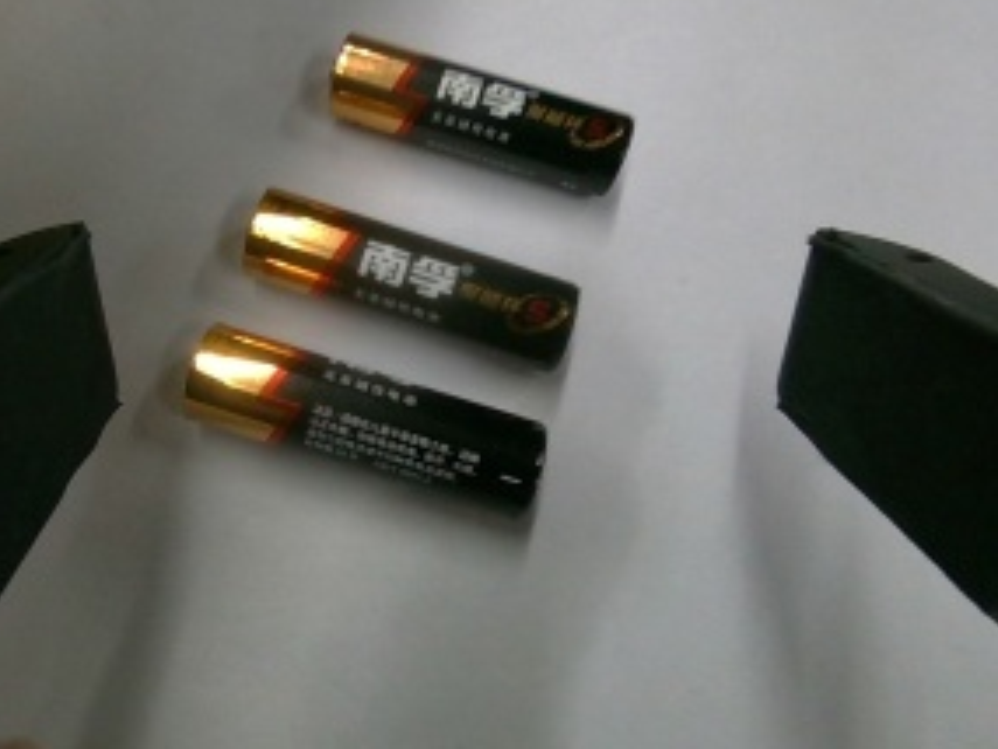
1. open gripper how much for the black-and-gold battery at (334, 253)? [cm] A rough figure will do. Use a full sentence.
The width of the black-and-gold battery at (334, 253) is 1 cm.
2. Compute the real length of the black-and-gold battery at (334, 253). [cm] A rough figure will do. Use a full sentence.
At full length, the black-and-gold battery at (334, 253) measures close to 5 cm.
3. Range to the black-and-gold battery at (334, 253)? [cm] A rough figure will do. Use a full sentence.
The black-and-gold battery at (334, 253) lies at roughly 11 cm from the camera.
